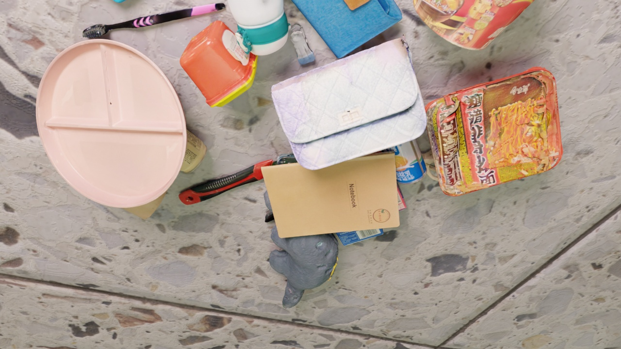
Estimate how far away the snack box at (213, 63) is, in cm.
57.6
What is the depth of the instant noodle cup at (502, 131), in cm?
66.8
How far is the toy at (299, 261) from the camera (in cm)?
86.6
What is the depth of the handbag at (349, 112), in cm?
60.9
